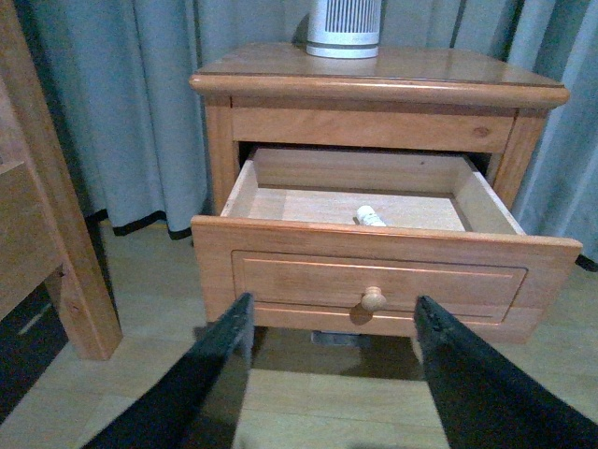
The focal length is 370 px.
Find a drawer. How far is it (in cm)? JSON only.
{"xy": [287, 242], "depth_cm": 36.3}
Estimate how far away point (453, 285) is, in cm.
37.6
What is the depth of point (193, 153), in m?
0.878
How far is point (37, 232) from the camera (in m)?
0.499
